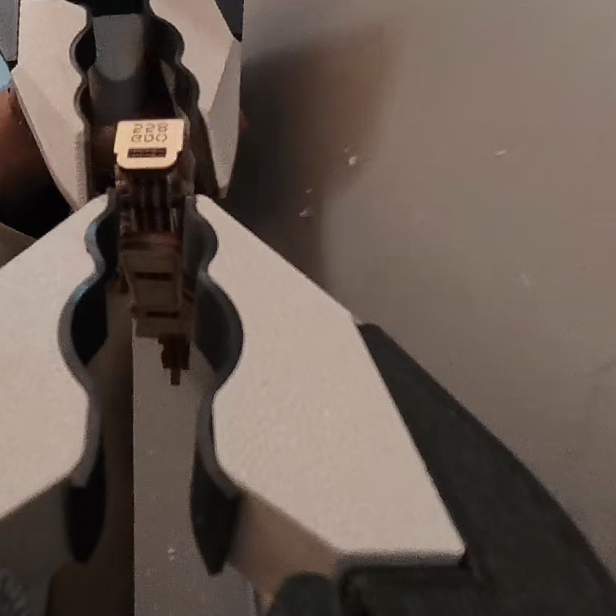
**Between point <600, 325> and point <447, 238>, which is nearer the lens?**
point <600, 325>

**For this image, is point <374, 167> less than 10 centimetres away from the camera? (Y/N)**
N

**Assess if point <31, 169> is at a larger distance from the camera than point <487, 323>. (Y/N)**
Y

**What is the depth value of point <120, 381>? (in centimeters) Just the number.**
29.5

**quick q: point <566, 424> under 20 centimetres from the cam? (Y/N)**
Y

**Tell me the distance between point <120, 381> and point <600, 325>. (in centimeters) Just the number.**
22.1

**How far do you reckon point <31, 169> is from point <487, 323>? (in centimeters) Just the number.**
35.1

